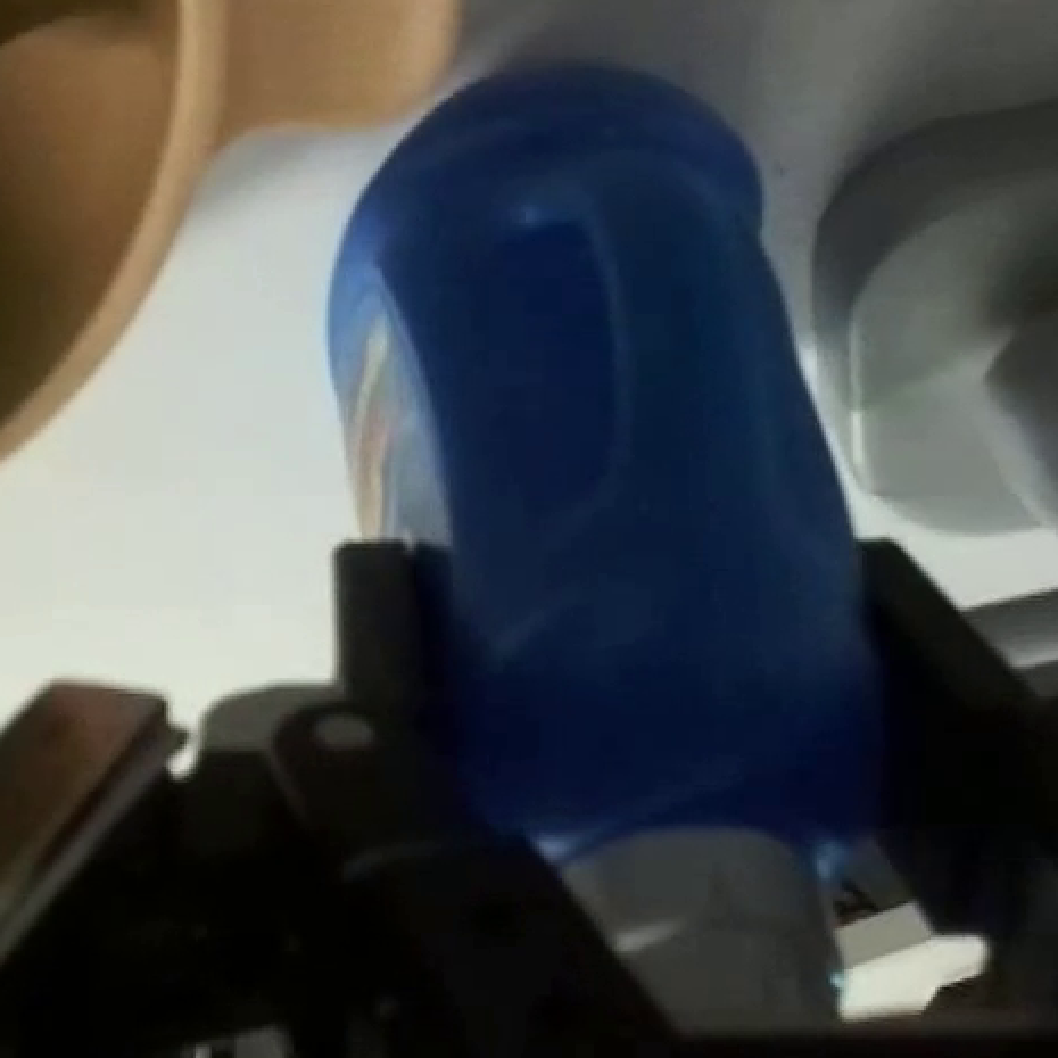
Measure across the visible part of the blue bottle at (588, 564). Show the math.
Physical span ≈ 3.8 cm
Opposite edges: (447, 602), (842, 496)
Apparent span = √((842 − 447)² + (602 − 496)²) = 409 px
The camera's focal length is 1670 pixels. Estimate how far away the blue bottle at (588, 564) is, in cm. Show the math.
Distance from the camera = focal length × physical span / apparent span = 1670 × 3.8 / 409 = 15.5 cm
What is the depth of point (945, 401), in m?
0.210
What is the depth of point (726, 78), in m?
0.204
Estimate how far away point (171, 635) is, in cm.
27.2
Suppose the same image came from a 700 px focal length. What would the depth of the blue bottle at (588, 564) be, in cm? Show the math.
Distance from the camera = focal length × physical span / apparent span = 700 × 3.8 / 409 = 6.5 cm
